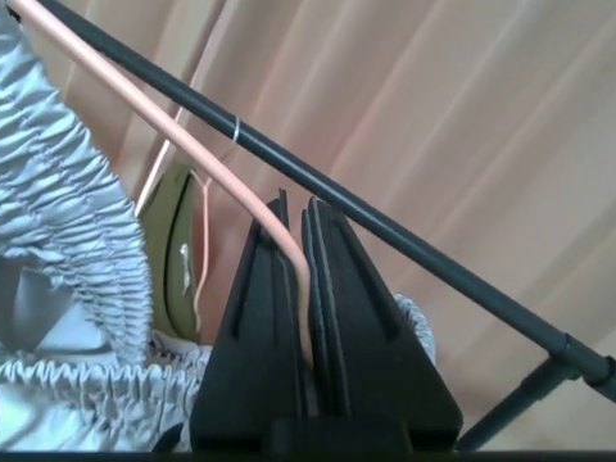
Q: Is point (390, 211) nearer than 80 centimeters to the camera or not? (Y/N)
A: Y.
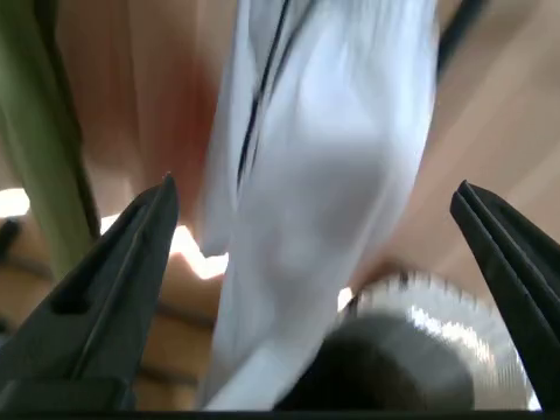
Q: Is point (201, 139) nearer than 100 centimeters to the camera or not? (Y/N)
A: Y.
